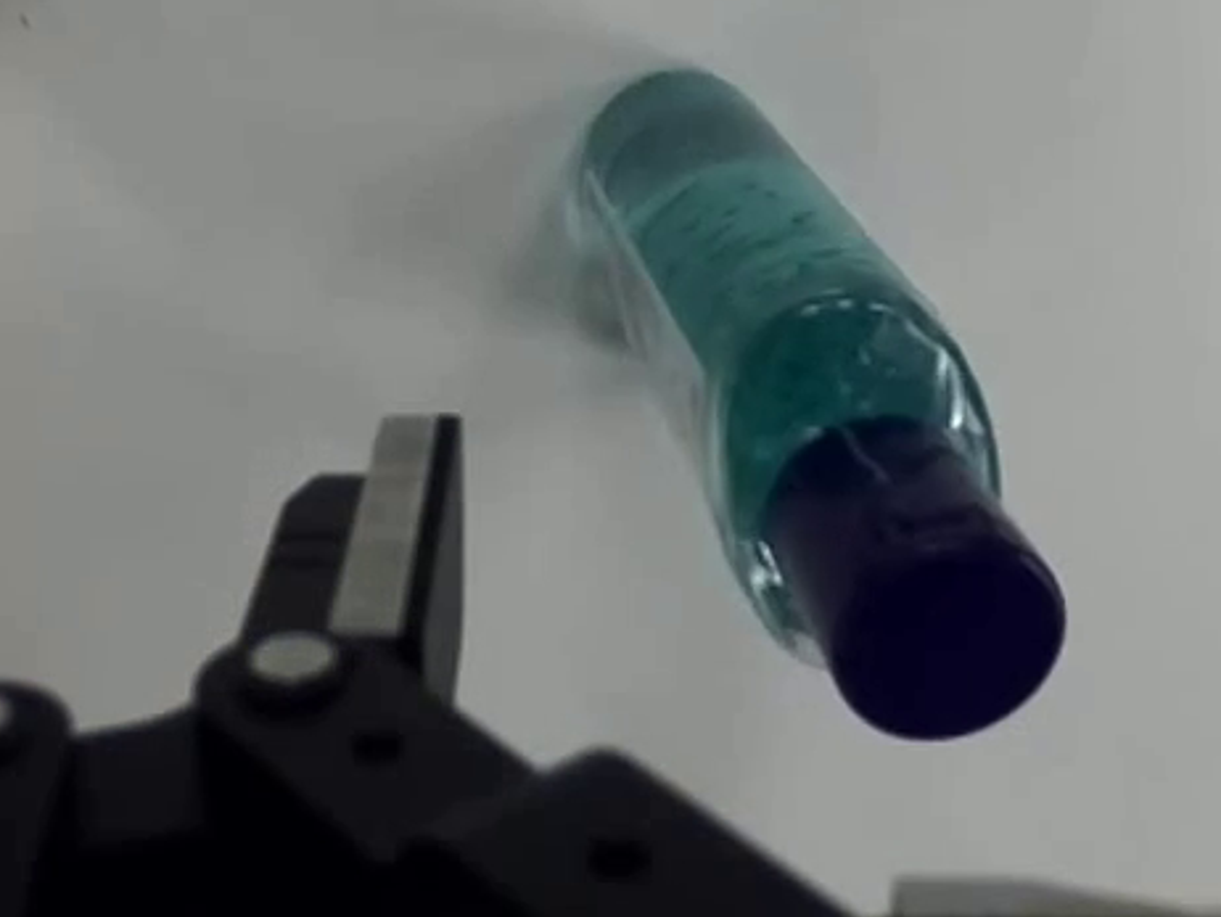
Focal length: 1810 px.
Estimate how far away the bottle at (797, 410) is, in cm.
19.6
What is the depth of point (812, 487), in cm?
18.5
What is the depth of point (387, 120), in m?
0.263
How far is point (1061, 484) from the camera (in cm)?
30.6
